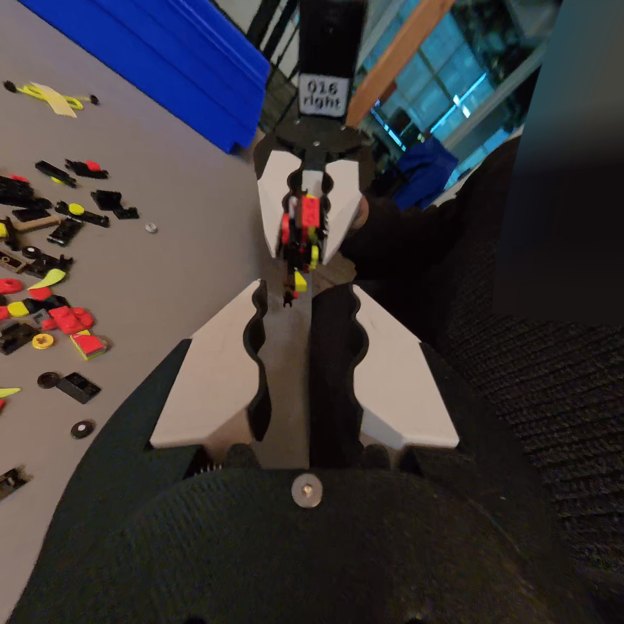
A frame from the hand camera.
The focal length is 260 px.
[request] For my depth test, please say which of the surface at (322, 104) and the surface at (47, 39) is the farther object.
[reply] the surface at (47, 39)
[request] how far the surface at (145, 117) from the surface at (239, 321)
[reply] 353 mm
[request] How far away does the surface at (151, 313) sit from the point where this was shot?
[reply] 185 mm
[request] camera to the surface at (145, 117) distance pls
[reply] 309 mm
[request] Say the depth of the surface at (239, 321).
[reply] 102 mm
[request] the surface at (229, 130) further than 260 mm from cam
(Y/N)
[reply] Y
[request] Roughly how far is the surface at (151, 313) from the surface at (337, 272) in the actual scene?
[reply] 272 mm
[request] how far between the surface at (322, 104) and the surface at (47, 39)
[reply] 305 mm
